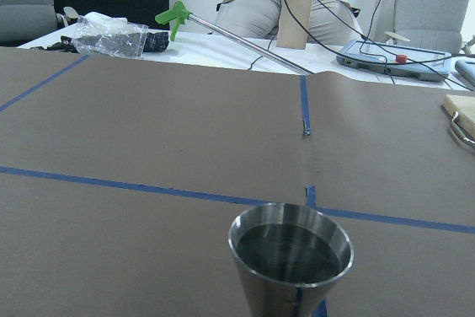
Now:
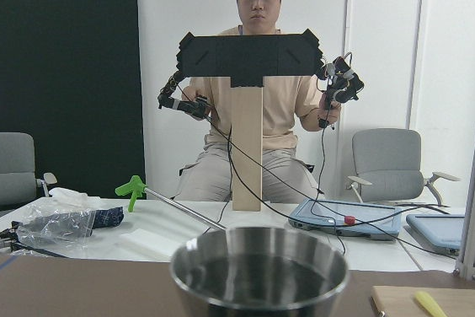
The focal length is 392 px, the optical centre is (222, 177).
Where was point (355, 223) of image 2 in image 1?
[407, 62]
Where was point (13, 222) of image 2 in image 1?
[63, 37]
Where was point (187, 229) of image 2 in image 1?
[234, 59]
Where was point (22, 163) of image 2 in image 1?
out of view
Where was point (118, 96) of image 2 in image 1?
out of view
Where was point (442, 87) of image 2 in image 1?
out of view
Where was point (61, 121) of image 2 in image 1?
out of view
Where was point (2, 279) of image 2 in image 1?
[84, 70]
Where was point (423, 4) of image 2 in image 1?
out of view
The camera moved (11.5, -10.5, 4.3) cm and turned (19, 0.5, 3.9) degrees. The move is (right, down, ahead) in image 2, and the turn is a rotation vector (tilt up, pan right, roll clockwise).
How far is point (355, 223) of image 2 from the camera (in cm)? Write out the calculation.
In image 1: (407, 62)
Lens distortion: small
With the camera's turn undone = (407, 62) rotated by (-19, -0.5, -3.9) degrees = (391, 184)
Disparity in y = 184 − 223 = -39 px
Pixels from centre = 184 − 177 = 7 px
Depth = (focal length × move down − pixels from centre × move ahead) / disparity = (392 × (-10.5) − 7 × 4.3) / (-39) = (-4116 − 30.1) / (-39) = -4146.1 / (-39) = 106.3 cm
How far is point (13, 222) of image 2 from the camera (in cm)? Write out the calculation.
In image 1: (63, 37)
Lens distortion: small
With the camera's turn undone = (63, 37) rotated by (-19, -0.5, -3.9) degrees = (63, 183)
Disparity in x = 63 − 13 = 50 px
Pixels from centre = 63 − 222 = -159 px
Depth = (focal length × move right − pixels from centre × move ahead) / disparity = (392 × 11.5 − (-159) × 4.3) / 50 = (4508 − (-683.7)) / 50 = 5191.7 / 50 = 103.8 cm
